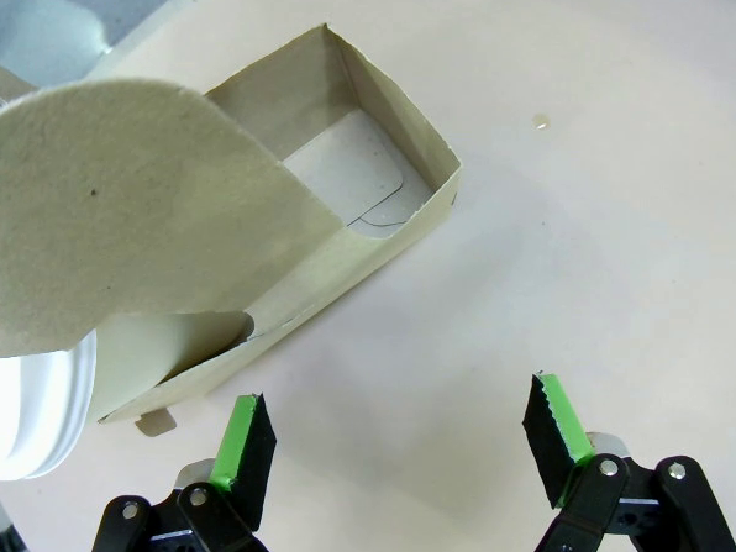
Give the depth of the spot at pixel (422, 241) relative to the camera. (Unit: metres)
approximately 0.241 m
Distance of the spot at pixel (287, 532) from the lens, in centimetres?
approximately 23.9 cm
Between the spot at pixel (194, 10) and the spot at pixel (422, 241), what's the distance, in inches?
approximately 9.6 in
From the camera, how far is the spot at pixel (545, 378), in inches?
approximately 4.7 in
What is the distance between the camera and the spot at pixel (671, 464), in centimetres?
approximately 8.0 cm
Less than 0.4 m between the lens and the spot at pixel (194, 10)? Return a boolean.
true
